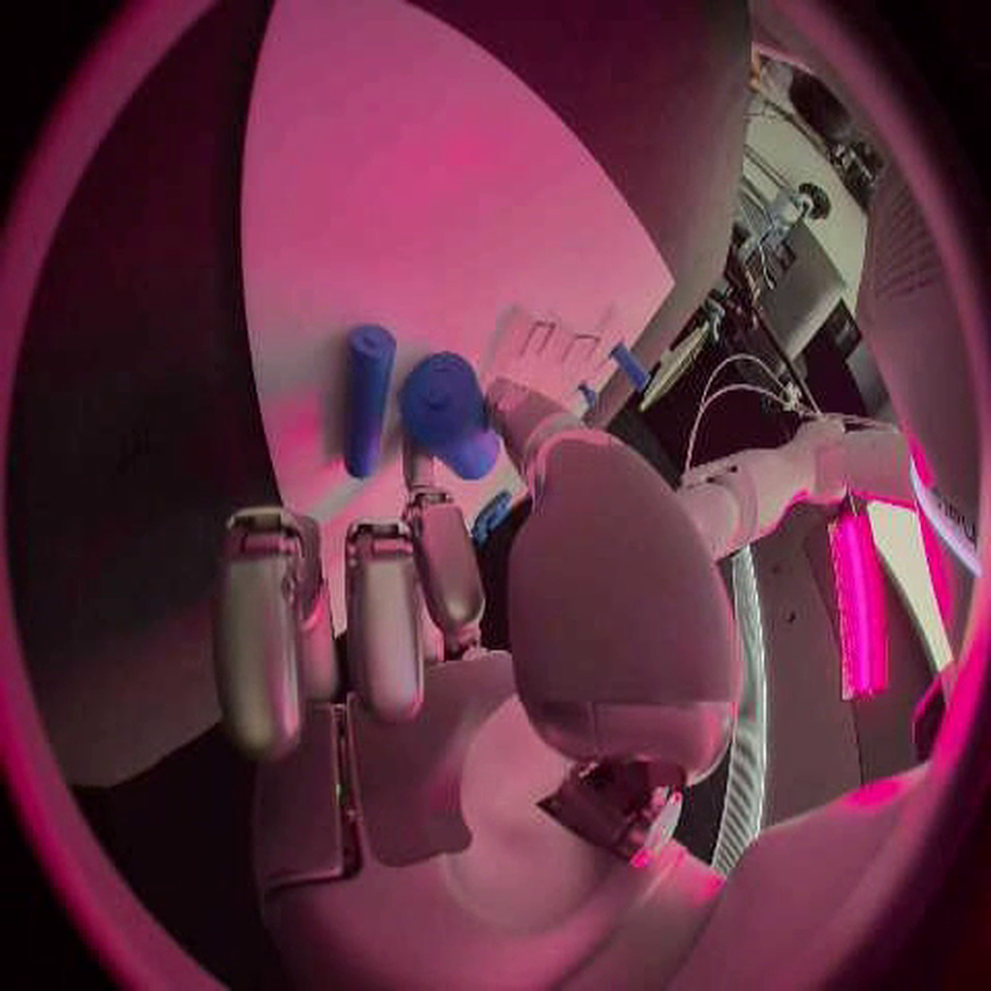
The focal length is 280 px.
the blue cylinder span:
0.049 m
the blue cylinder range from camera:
0.082 m
